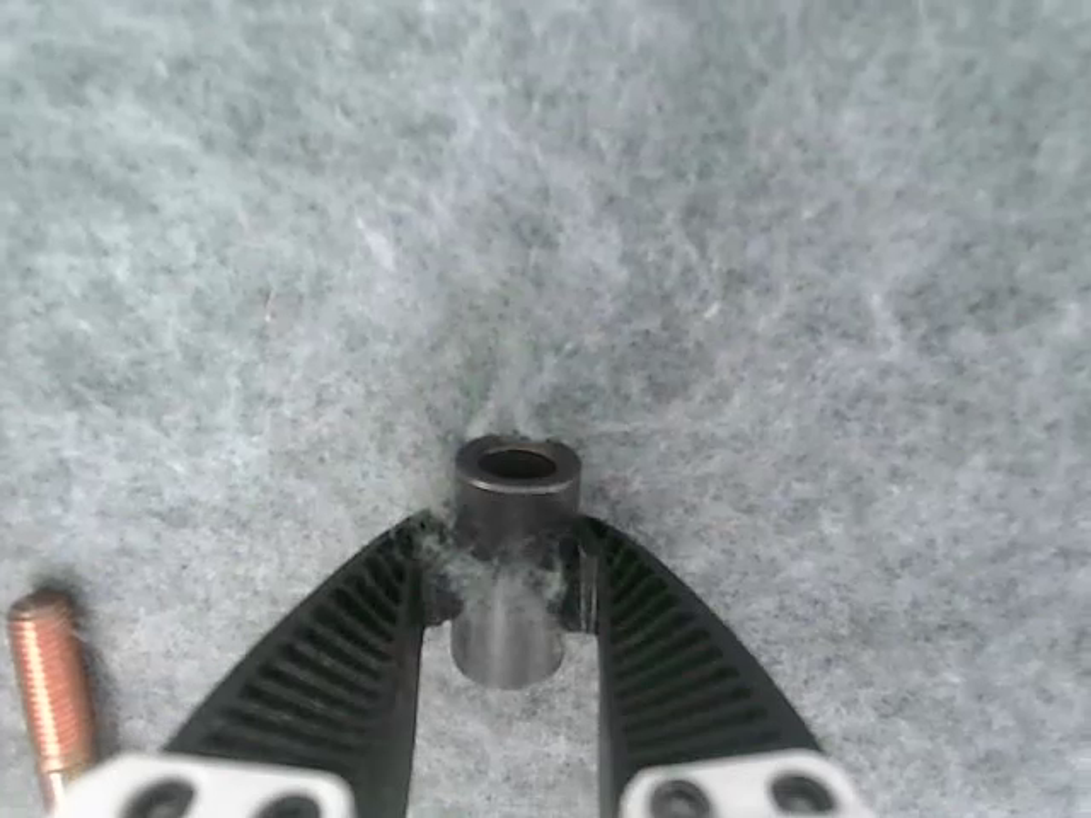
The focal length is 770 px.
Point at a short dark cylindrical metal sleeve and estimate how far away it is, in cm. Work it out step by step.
Position in the image: (517, 486)
Opposite edges: (513, 688), (518, 439)
Size in the image = sqrt((518 - 513)**2 + (688 - 439)**2) = 249 px
True size ~ 3.5 cm
Distance = focal length * true size / size in the image = 770 * 3.5 / 249 = 10.8 cm
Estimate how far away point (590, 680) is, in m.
0.130
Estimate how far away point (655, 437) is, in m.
0.114
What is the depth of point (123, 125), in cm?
10.1
